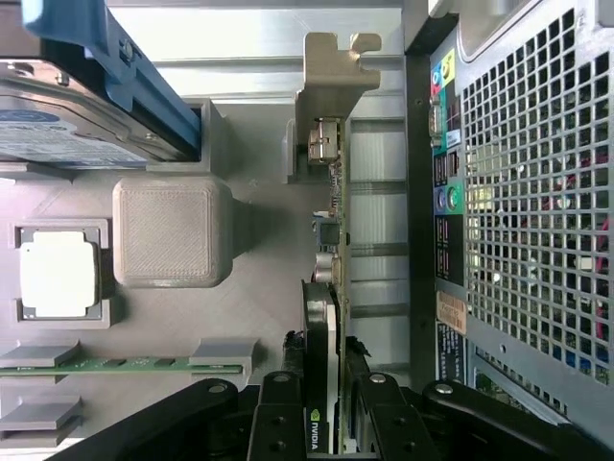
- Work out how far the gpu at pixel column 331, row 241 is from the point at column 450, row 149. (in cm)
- 9.8 centimetres.
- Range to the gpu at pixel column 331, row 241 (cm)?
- 15.0 centimetres.
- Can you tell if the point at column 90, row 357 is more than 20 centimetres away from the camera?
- Yes.
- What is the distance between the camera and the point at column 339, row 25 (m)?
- 0.239 metres.
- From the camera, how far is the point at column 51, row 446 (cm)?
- 21.2 centimetres.
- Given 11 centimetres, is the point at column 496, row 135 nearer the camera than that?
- No.
